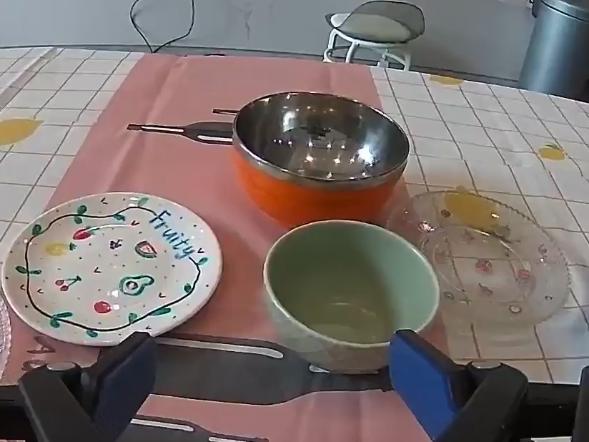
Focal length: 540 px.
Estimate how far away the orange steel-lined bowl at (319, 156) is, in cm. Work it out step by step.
Physical size: about 12.4 cm
Opposite edges: (235, 164), (409, 148)
Apparent size = sqrt((409 - 235)^2 + (164 - 148)^2) = 175 px
Depth = focal length * physical size / apparent size = 540 * 12.4 / 175 = 38.3 cm
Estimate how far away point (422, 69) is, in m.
1.771
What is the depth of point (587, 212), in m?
0.449
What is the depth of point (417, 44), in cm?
171.9
